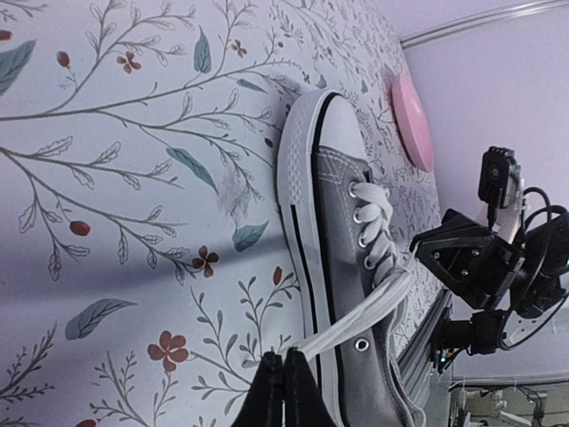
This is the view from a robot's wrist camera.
How far does the spot at pixel column 266, row 115 lie from the point of view of this shot in cm? A rough figure will do. Format: JSON
=> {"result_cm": 20}
For the log: distance between the spot at pixel column 381, row 217 and the spot at pixel column 266, row 115 in cm? A rough figure will do. Format: JSON
=> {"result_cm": 10}
Of the two, the spot at pixel column 503, row 92 and the spot at pixel column 542, row 257, which one is farther back? Format: JSON
=> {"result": "spot at pixel column 503, row 92"}
Is the separation between the spot at pixel column 467, row 210 and the camera under 55 cm? Format: JSON
=> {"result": false}
Tell me which of the spot at pixel column 381, row 217 and the spot at pixel column 51, row 202 sits nearer to the lens. Format: JSON
=> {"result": "spot at pixel column 51, row 202"}
Could you work out the distance between the spot at pixel column 222, row 203 and the spot at pixel column 51, row 202 in cm? A rough figure will do. Format: JSON
=> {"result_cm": 9}
